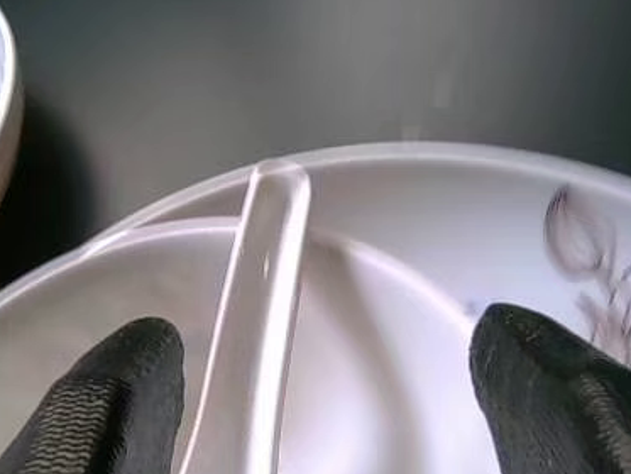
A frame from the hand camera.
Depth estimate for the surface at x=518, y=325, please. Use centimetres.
About 9.4 centimetres.

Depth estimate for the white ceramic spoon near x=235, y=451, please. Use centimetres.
About 12.7 centimetres.

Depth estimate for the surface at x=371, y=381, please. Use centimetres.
About 14.0 centimetres.

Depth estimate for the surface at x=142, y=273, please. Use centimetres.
About 14.4 centimetres.

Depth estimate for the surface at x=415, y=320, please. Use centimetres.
About 13.4 centimetres.

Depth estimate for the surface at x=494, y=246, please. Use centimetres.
About 15.0 centimetres.

